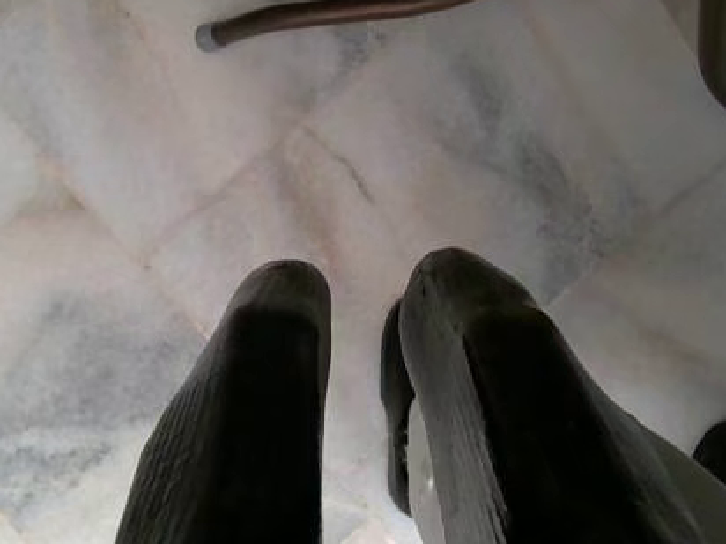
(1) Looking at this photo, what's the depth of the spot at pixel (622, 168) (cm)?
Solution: It's about 70.0 centimetres away.
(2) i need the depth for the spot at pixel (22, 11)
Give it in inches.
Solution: It's about 26.8 inches away.
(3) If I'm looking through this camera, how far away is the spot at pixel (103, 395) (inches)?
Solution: About 26.3 inches from the camera.
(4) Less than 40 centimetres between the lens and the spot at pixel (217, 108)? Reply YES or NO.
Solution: NO
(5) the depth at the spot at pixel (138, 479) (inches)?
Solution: Looks like 2.9 inches.
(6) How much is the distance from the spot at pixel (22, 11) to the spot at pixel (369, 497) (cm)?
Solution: They're about 57.8 centimetres apart.
